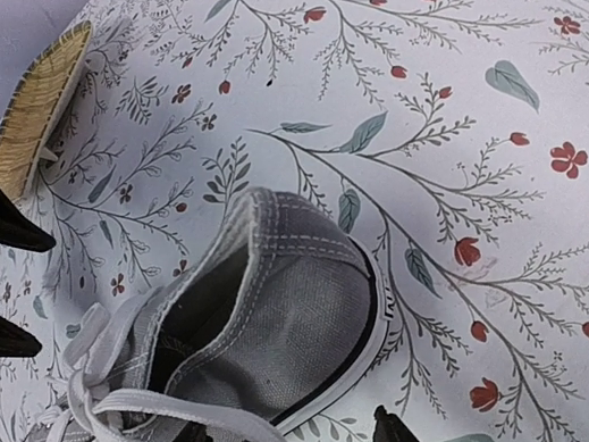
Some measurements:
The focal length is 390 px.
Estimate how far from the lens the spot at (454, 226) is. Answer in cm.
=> Around 14.7cm
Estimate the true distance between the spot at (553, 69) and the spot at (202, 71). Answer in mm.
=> Around 217mm
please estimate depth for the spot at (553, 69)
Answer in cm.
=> Around 14.6cm
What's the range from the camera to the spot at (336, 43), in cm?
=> Around 20.6cm
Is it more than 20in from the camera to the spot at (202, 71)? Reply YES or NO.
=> NO
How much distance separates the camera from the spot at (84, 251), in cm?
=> Around 24.7cm
